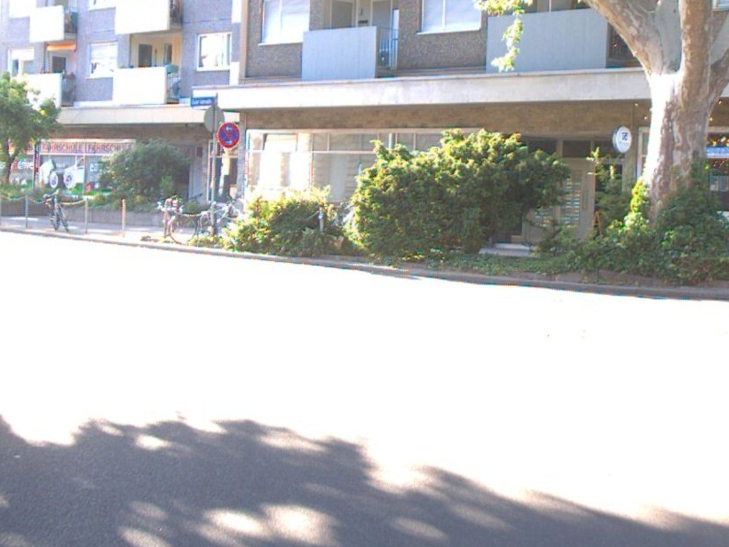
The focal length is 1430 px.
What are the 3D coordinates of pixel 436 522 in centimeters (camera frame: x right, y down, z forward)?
(34, 112, 688)

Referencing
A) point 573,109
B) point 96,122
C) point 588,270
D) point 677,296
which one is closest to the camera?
point 677,296

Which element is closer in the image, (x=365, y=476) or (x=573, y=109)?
(x=365, y=476)

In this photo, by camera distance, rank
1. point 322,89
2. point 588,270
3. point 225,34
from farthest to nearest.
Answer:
point 225,34 > point 322,89 > point 588,270

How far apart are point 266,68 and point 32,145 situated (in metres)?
23.5

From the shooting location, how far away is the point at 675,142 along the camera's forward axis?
76.6ft

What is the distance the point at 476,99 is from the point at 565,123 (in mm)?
2221

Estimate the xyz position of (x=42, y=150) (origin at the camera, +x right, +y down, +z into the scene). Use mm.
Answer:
(-14205, -5177, 62899)

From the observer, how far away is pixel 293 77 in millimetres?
42111

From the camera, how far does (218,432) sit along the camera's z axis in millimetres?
8985

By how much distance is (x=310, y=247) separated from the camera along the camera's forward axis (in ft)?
97.6

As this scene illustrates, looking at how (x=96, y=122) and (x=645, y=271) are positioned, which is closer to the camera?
(x=645, y=271)

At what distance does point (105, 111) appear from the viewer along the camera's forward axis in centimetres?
5675

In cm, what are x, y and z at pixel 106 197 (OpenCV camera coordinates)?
(-895, -252, 4969)

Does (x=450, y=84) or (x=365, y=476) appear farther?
(x=450, y=84)

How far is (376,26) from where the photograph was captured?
136 feet

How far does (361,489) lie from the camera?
7.40 m

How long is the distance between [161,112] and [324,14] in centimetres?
1427

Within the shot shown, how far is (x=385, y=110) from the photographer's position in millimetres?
39349

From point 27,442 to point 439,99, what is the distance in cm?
2807

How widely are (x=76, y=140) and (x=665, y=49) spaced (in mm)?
40984

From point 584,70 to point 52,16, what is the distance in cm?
3425

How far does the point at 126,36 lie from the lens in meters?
58.2
